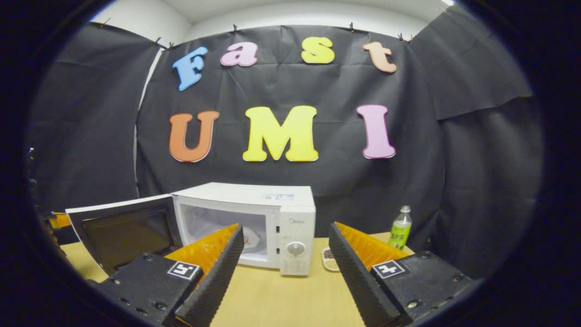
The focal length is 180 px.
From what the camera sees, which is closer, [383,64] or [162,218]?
[162,218]

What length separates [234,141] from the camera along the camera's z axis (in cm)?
79.1

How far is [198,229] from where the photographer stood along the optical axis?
0.489 m

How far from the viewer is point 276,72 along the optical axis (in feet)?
2.575

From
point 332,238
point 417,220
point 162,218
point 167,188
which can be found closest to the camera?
point 332,238

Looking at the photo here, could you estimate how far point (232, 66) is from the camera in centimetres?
78.9

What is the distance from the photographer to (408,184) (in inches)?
27.17

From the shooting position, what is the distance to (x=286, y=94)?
2.555 ft

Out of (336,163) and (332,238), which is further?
(336,163)

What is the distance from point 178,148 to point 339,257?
0.929 meters

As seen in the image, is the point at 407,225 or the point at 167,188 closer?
the point at 407,225

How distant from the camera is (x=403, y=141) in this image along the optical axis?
2.297 ft

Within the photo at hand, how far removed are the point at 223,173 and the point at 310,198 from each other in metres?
0.509

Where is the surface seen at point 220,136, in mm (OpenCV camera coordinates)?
(-345, -151, 797)

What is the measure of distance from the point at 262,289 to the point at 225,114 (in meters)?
0.839

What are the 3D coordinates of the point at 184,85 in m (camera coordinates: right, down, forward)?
(-0.602, -0.508, 0.762)

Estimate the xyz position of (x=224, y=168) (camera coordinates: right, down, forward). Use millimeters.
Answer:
(-318, 31, 789)

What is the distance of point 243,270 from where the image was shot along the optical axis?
0.407 meters

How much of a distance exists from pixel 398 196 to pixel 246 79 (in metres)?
1.003

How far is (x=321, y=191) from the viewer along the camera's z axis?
73.0 cm

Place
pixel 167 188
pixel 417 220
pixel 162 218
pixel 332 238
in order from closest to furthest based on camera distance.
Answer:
pixel 332 238 → pixel 162 218 → pixel 417 220 → pixel 167 188

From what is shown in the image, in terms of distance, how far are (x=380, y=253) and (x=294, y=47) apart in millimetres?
1063

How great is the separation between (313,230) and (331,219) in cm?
39.8
